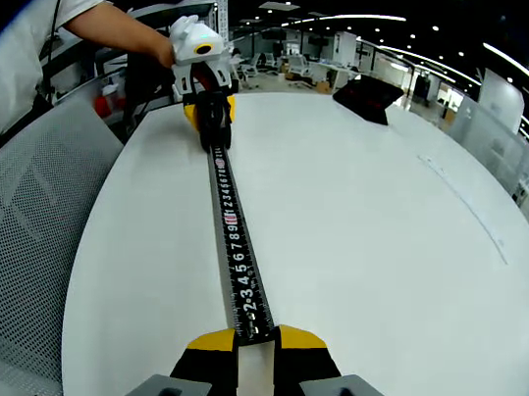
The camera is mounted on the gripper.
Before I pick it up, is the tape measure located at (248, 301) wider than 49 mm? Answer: No.
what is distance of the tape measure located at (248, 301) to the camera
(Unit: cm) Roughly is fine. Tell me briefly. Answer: The tape measure located at (248, 301) sits 13 cm from the camera.
